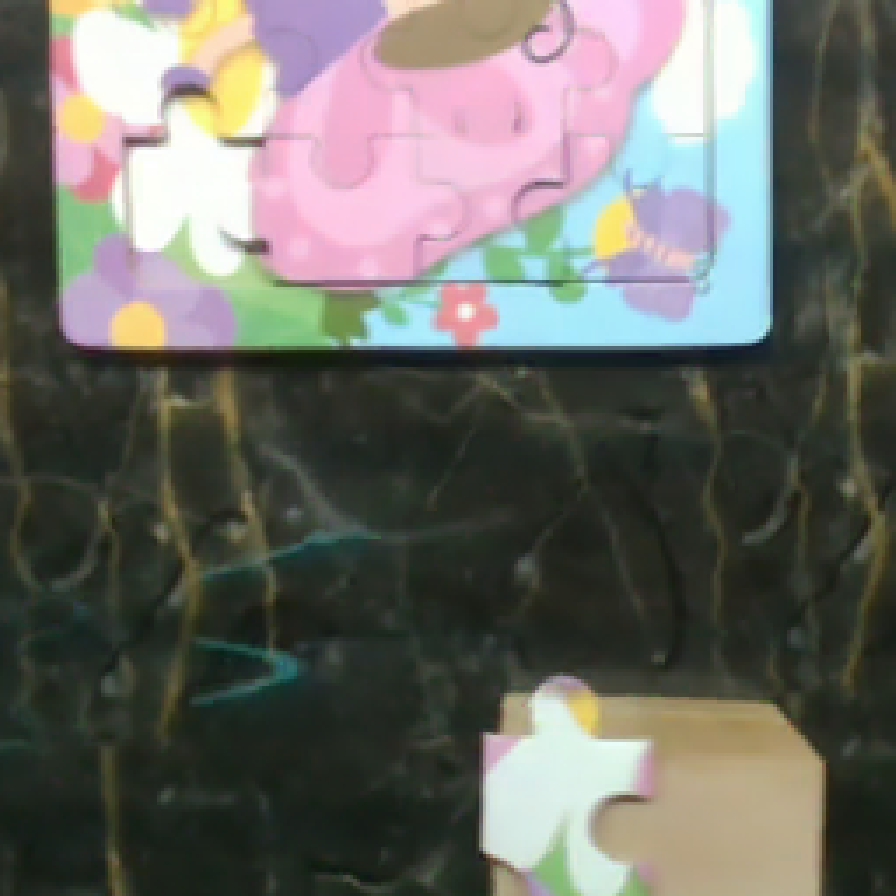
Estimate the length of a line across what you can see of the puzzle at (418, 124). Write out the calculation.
True span ≈ 14.8 cm
Edge pixels: (54, 124), (768, 124)
Apparent span = 768 − 54 = 714 px
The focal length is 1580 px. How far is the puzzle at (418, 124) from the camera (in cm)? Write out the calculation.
Depth = focal length × true span / apparent span = 1580 × 14.8 / 714 = 32.8 cm
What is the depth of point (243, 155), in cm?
32.7
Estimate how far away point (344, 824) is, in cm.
33.8
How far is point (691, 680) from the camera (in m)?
0.337
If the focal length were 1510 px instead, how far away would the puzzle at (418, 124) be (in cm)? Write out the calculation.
Depth = focal length × true span / apparent span = 1510 × 14.8 / 714 = 31.3 cm
